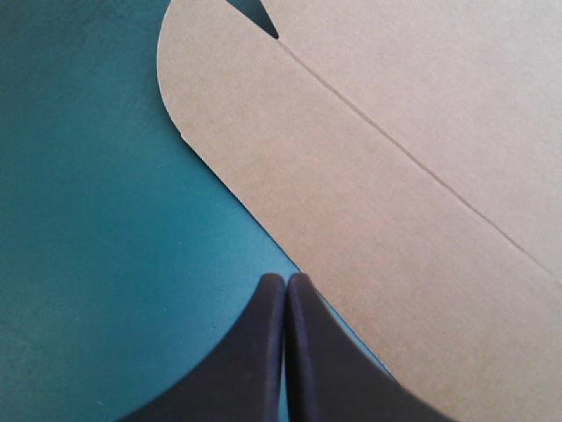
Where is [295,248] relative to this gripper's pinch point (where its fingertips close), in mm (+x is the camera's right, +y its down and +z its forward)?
(9, 5, 154)

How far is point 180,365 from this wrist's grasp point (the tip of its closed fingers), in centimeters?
15.8

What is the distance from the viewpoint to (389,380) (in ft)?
0.237

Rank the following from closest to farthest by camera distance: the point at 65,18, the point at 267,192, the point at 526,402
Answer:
the point at 526,402 → the point at 267,192 → the point at 65,18

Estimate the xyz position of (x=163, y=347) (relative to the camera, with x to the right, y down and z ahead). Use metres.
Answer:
(-0.068, 0.092, 0.257)

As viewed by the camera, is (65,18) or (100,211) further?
(65,18)

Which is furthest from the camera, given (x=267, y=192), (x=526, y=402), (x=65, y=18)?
(x=65, y=18)

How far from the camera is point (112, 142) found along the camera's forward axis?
0.322 m

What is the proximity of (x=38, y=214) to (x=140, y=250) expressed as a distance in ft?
0.258

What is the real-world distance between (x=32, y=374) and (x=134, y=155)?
0.151 meters

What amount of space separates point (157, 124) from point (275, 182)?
103mm

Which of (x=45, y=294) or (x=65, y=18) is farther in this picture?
(x=65, y=18)

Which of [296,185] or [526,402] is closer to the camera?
[526,402]

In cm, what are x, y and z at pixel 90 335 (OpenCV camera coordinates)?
(-11.3, 8.7, 26.2)

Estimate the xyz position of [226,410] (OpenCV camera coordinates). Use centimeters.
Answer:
(-0.8, 3.1, 6.1)

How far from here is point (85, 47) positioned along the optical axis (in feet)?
1.194

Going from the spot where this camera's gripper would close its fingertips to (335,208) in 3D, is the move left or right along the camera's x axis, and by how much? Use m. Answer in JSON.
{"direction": "right", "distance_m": 0.036}

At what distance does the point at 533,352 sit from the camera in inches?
9.59

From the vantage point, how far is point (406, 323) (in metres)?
0.254

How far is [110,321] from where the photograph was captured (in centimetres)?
26.5

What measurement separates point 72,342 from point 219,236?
10.6cm

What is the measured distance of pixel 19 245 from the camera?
0.290 metres

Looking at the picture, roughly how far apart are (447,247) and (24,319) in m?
0.265

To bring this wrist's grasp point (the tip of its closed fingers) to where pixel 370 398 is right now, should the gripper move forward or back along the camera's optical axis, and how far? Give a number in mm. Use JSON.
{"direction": "back", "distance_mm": 57}

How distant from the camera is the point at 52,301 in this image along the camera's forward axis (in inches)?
10.73

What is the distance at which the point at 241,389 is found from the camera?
0.067 metres
